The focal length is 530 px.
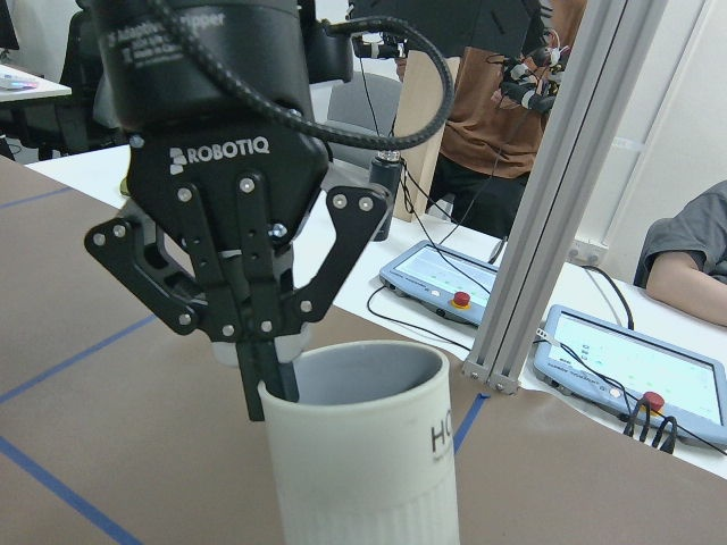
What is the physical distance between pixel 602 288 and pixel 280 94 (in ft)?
3.737

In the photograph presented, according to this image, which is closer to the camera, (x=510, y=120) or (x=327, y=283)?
(x=327, y=283)

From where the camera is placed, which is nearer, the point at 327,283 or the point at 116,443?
the point at 327,283

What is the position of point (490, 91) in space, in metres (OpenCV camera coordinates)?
(0.367, -0.526, 1.540)

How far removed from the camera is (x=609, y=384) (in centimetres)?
81.2

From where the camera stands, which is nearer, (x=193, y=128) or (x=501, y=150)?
(x=193, y=128)

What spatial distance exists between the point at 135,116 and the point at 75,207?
812 millimetres

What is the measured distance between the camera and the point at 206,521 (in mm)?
439

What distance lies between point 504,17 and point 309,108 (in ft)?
3.301

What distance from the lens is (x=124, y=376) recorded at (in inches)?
22.43

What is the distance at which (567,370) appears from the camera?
2.727 feet

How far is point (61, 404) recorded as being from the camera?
522 mm

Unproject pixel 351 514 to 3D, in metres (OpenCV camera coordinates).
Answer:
(-0.005, 0.093, 0.200)

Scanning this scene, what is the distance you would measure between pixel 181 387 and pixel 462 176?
1.198 metres

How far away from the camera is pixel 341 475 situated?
19.6 centimetres

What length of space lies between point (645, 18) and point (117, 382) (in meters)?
0.610

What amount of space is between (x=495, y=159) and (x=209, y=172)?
144.6 cm

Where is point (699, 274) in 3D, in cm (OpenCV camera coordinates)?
(71.2, 0.7, 111.6)

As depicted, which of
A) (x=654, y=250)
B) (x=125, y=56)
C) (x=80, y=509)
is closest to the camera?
(x=125, y=56)

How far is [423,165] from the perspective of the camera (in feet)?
4.179

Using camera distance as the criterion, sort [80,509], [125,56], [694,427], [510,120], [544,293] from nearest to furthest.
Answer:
[125,56] → [80,509] → [544,293] → [694,427] → [510,120]

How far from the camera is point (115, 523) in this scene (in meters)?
0.424

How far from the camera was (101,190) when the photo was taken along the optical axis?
1.193 meters
